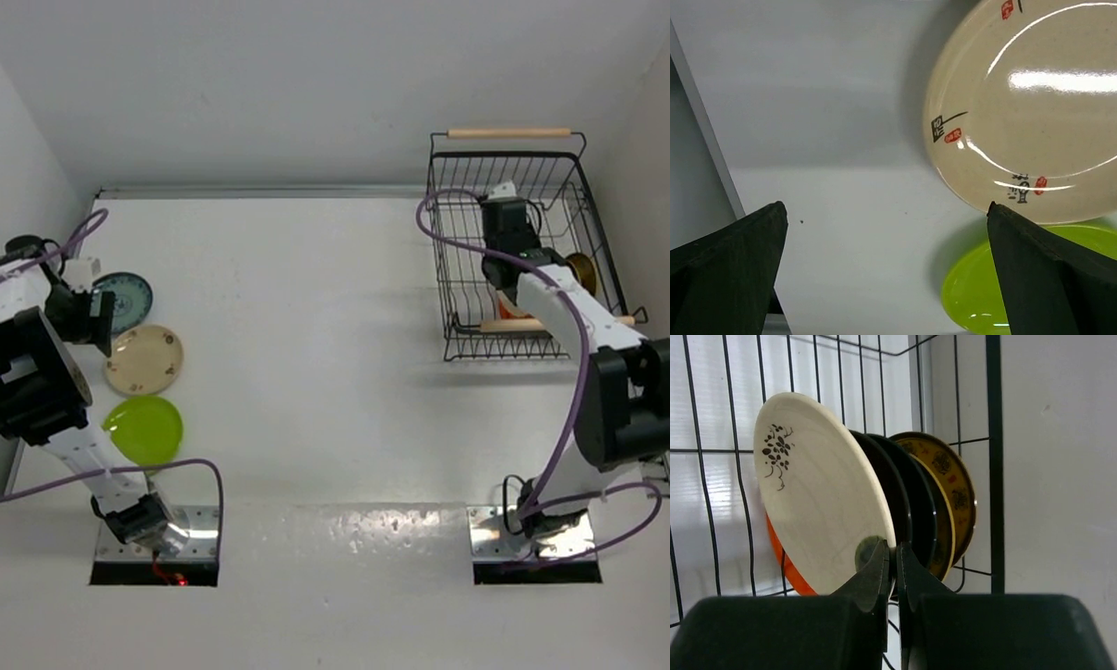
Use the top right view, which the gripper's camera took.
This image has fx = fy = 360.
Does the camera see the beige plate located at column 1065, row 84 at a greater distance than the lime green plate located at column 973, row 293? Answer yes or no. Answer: no
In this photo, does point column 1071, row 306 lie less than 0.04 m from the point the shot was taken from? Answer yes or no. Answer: no
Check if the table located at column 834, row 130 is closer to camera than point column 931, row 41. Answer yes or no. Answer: no
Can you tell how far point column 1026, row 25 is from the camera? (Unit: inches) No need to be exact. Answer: roughly 6 in
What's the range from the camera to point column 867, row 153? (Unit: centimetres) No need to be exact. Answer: roughly 22 cm
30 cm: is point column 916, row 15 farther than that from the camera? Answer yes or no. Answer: no
